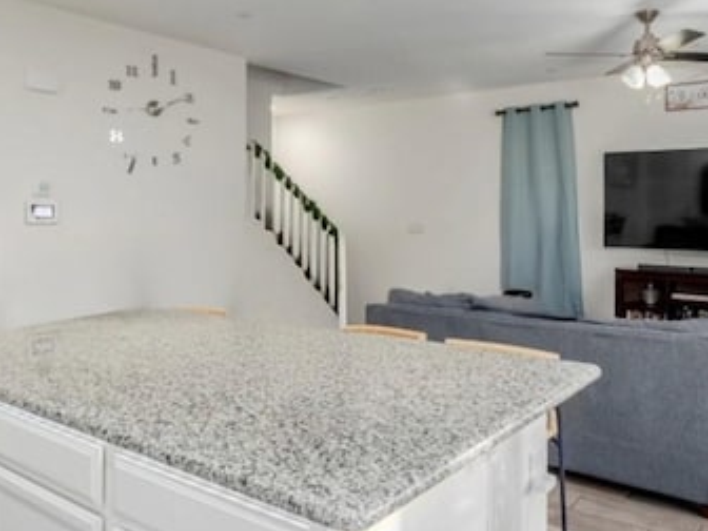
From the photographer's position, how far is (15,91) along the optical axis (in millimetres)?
4190

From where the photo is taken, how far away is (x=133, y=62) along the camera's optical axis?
15.7 ft

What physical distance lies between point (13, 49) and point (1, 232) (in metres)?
1.17

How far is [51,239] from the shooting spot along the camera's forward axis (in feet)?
14.6

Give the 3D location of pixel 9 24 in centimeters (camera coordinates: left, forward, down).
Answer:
(219, 411, -155)

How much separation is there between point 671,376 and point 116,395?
7.54 ft

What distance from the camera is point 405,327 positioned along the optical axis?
3.60 metres

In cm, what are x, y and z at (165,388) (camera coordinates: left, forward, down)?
(48, 175, 31)

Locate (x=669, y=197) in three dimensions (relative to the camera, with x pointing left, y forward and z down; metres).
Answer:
(-2.92, 5.76, -0.64)

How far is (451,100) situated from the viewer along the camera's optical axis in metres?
7.39

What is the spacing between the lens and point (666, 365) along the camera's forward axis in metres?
2.84

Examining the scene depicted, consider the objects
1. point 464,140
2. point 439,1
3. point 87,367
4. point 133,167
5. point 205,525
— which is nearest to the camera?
point 205,525

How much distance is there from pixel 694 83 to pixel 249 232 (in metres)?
4.36

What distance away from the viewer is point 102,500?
154 centimetres

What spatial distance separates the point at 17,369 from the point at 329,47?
394cm

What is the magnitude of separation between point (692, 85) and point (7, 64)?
5.64 metres

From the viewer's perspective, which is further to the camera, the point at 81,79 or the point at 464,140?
the point at 464,140

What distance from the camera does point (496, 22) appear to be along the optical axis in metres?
4.44

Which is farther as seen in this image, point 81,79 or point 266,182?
point 266,182

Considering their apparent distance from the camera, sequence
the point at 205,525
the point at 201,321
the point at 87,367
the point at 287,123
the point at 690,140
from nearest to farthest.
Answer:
the point at 205,525 → the point at 87,367 → the point at 201,321 → the point at 690,140 → the point at 287,123

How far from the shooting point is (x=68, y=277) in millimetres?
4557

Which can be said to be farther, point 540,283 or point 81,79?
point 540,283

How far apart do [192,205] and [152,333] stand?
2.92 metres
